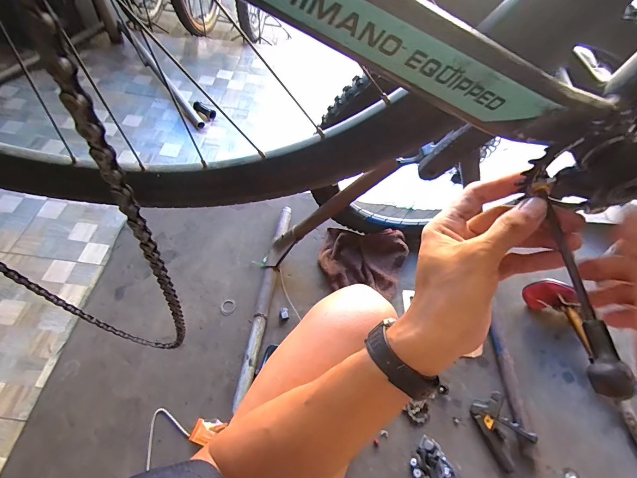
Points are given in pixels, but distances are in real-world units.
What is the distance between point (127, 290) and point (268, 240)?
1.410 feet

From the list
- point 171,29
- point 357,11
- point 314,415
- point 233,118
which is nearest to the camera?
point 357,11

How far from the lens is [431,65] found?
0.144 m

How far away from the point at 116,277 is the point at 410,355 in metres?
0.950

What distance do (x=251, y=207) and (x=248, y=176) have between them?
0.825 m

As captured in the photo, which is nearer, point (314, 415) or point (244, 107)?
point (314, 415)

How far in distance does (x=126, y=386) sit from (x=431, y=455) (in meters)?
0.740

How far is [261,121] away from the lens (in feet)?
5.231

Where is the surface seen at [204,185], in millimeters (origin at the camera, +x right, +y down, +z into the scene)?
(-113, -53, 324)

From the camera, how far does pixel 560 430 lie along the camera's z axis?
879 millimetres

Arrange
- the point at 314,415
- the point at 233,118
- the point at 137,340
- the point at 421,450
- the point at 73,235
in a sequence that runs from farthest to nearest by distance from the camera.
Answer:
the point at 233,118 > the point at 73,235 > the point at 421,450 > the point at 137,340 > the point at 314,415

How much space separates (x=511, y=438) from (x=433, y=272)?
32.77 inches

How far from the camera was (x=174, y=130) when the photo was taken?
1.299 metres

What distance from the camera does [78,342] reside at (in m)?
0.823

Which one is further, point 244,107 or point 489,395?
point 244,107

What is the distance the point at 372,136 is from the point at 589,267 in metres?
0.189

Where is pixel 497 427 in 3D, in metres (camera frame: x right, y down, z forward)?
(0.450, 0.474, 0.827)

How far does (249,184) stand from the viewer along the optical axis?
0.320 m

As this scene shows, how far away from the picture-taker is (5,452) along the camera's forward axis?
69.2 cm

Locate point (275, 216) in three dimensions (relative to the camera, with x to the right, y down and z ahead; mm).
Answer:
(-146, -78, 1113)

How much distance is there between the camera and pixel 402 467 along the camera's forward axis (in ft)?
2.523

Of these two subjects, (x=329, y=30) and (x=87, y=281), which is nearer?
(x=329, y=30)

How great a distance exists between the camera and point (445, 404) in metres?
0.847
